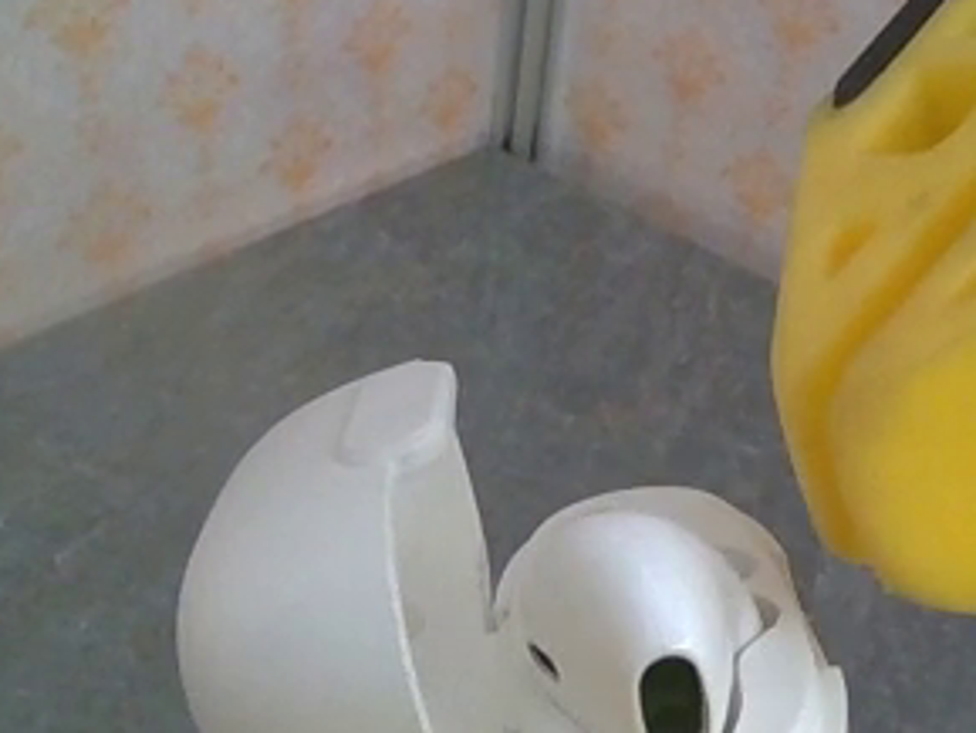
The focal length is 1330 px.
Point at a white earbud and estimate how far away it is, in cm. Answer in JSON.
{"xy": [626, 616], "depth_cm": 7.2}
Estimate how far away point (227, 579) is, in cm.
7.1
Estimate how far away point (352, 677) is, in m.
0.07
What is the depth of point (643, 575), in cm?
7.3
